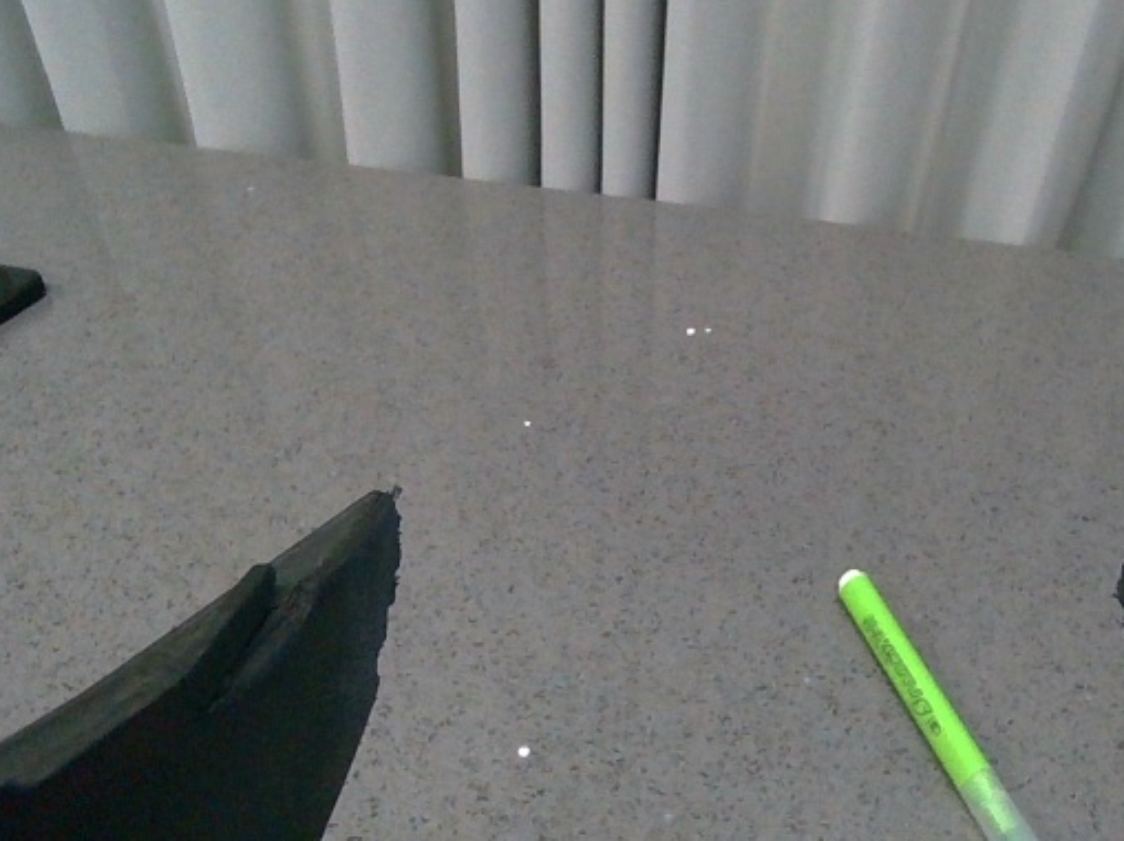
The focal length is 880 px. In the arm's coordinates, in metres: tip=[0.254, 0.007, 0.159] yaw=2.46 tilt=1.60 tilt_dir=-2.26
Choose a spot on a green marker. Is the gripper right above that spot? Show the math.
Green marker: pixel (1010, 824)
Spot straight below the gripper: below the picture
Error right in the picture ≈ 0.112 m
Error up in the picture ≈ 0.105 m
Picture right, in the arm's axes = (cos(yaw), sin(yaw)) = (cos(2.46), sin(2.46)) = (-0.777, 0.630)
Picture up, in the arm's axes = (-sin(yaw), cos(yaw)) = (-0.630, -0.777)
Move = error right × picture right + error up × picture up = 0.112 × (-0.777, 0.630) + 0.105 × (-0.630, -0.777) = (-0.153, -0.011) m
New position = tip + move = (0.254, 0.007) + (-0.153, -0.011) = (0.101, -0.004) m
Length of the move = √((-0.153)² + (-0.011)²) = 0.153 m
Lined up (within 0.02 m)? 0.153 ≥ 0.02, so no
